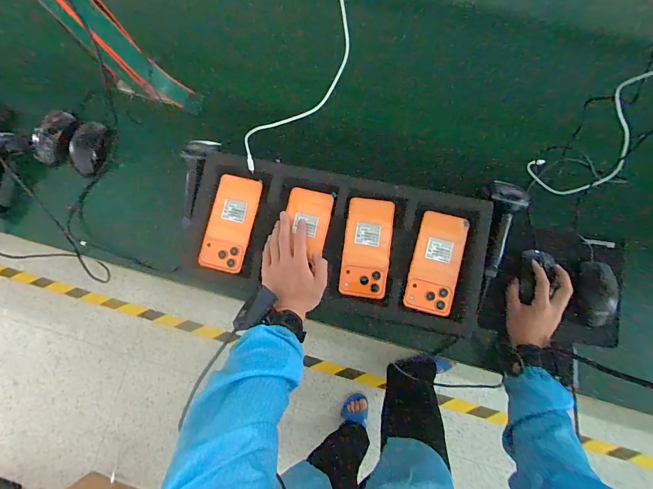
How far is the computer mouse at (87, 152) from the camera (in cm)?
69.3
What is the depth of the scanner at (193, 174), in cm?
63.7
